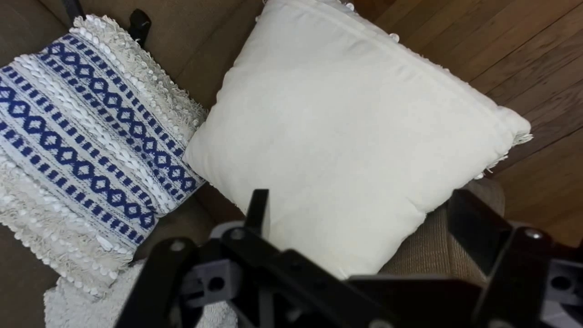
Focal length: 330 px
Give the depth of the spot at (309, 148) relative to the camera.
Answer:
Its depth is about 515 millimetres.
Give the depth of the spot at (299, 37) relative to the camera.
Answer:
Its depth is about 534 millimetres.
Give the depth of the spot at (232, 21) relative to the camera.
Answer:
Its depth is about 714 millimetres.
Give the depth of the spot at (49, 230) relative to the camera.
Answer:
Its depth is about 645 millimetres.
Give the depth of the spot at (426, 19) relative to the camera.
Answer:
Its depth is about 980 millimetres.
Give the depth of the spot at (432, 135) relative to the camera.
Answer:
Its depth is about 492 millimetres.
